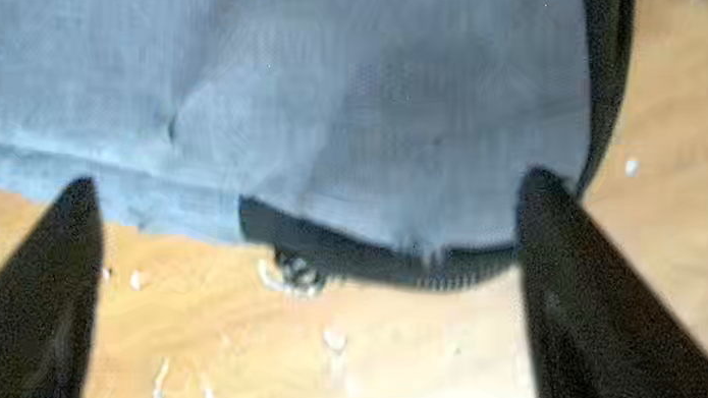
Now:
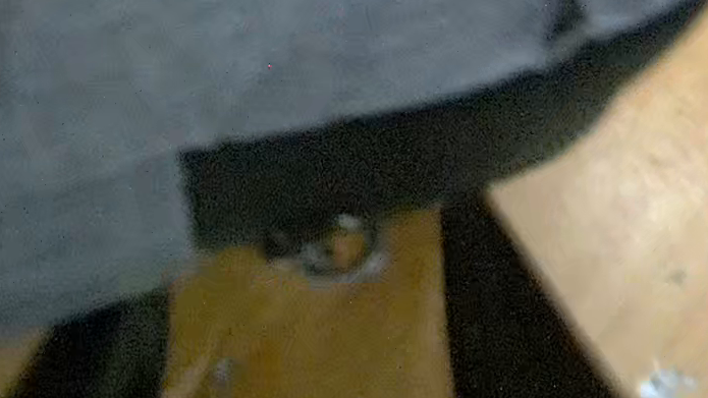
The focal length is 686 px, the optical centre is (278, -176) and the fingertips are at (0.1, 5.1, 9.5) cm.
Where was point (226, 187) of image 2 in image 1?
[252, 217]
